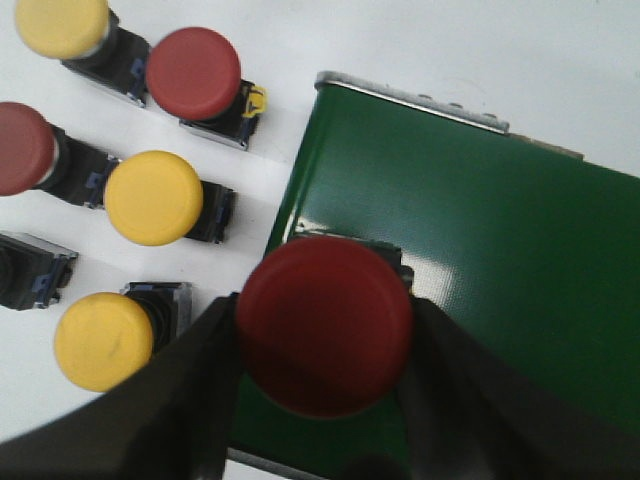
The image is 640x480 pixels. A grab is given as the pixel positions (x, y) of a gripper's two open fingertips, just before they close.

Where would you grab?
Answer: [[135, 144], [208, 269]]

